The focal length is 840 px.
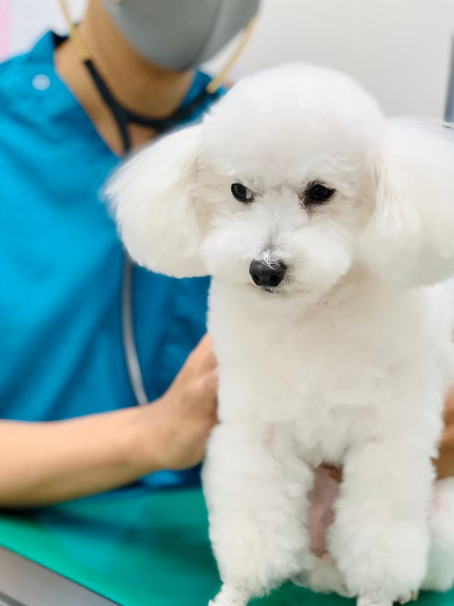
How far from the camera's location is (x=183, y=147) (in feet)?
2.25

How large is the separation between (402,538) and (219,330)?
0.22 metres

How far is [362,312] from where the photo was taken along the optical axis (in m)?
0.66

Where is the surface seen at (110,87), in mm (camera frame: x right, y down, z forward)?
(-166, -309, 1194)

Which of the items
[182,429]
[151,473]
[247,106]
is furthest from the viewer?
[151,473]

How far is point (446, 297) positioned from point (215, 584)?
1.12 ft

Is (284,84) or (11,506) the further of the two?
(11,506)

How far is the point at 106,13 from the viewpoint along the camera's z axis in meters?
1.14

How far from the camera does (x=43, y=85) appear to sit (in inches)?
45.4

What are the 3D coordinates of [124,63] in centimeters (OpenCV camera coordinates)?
(-14, -34, 118)

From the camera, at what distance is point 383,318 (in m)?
0.66

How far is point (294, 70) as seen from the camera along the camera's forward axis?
644 mm

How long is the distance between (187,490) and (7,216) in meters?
0.43

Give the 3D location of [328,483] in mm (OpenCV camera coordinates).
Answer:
(92, 163, 755)

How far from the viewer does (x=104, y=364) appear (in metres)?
1.15

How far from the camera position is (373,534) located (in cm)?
67

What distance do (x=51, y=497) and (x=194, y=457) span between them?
202 mm

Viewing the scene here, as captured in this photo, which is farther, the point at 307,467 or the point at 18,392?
the point at 18,392

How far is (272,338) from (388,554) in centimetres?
19

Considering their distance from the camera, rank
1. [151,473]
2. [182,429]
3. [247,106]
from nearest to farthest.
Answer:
[247,106], [182,429], [151,473]

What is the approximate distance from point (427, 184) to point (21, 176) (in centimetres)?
67

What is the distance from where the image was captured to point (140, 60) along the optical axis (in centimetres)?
118

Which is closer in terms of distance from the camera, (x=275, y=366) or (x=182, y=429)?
(x=275, y=366)
